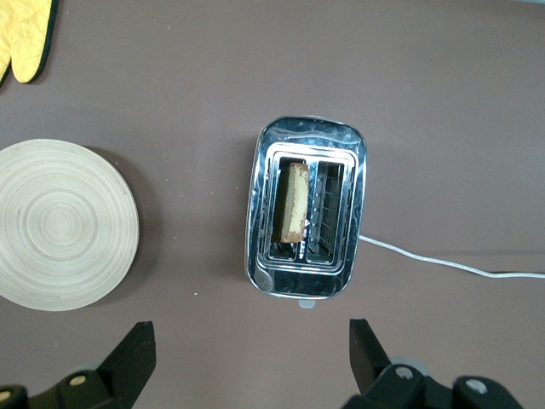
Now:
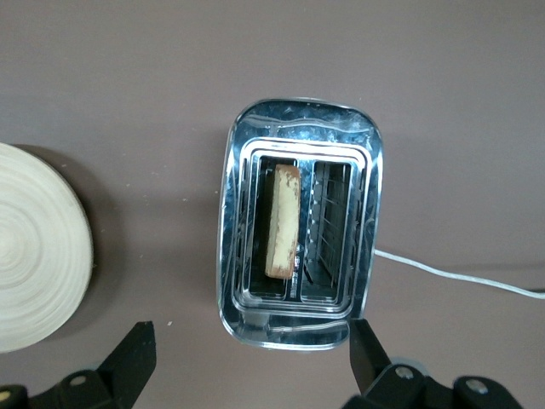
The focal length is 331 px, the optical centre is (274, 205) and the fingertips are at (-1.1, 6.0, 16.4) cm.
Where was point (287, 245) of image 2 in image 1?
[299, 216]
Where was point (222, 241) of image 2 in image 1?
[250, 216]
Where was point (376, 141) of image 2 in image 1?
[362, 147]
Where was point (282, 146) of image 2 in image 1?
[295, 150]
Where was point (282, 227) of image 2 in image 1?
[296, 204]
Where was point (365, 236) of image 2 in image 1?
[354, 215]
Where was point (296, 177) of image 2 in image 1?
[306, 170]
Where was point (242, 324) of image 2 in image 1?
[263, 279]
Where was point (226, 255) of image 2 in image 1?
[253, 226]
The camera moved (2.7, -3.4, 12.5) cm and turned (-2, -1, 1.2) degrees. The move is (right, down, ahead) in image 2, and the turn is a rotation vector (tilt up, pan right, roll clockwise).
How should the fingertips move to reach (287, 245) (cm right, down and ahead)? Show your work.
In image 1: (299, 216)
Lens distortion: small
With the camera's turn undone = (299, 216) rotated by (2, 1, -1.2) degrees = (305, 204)
Parallax in y = 204 − 245 = -41 px
Pixels from centre = 204 − 205 = -1 px
Depth = (focal length × move down − pixels from centre × move ahead) ÷ parallax = (331 × (-3.4) − (-1) × 12.5) ÷ (-41) = (-1125.4 − (-12.5)) ÷ (-41) = -1112.9 ÷ (-41) = 27.1 cm
Right of the camera = (x − centre x) × depth ÷ focal length = (287 − 274) × 27.1 ÷ 331 = 1.1 cm
Down from the camera = (y − centre y) × depth ÷ focal length = (245 − 205) × 27.1 ÷ 331 = 3.3 cm
Offset = (right, down, depth) − fingertips = (1.1, 3.3, 27.1) − (-1.1, 6.0, 16.4) = (2.2, -2.7, 10.7) cm
If I closed now, would that point be between the fingertips? no
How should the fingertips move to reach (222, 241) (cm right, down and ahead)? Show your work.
In image 1: (250, 216)
Lens distortion: small
With the camera's turn undone = (250, 216) rotated by (2, 1, -1.2) degrees = (256, 205)
Parallax in y = 205 − 241 = -36 px
Pixels from centre = 205 − 205 = 0 px
Depth = (focal length × move down − pixels from centre × move ahead) ÷ parallax = (331 × (-3.4) − 0 × 12.5) ÷ (-36) = (-1125.4 − 0) ÷ (-36) = -1125.4 ÷ (-36) = 31.3 cm
Right of the camera = (x − centre x) × depth ÷ focal length = (222 − 274) × 31.3 ÷ 331 = -4.9 cm
Down from the camera = (y − centre y) × depth ÷ focal length = (241 − 205) × 31.3 ÷ 331 = 3.4 cm
Offset = (right, down, depth) − fingertips = (-4.9, 3.4, 31.3) − (-1.1, 6.0, 16.4) = (-3.8, -2.6, 14.9) cm
If I closed now, would that point be between the fingertips? no
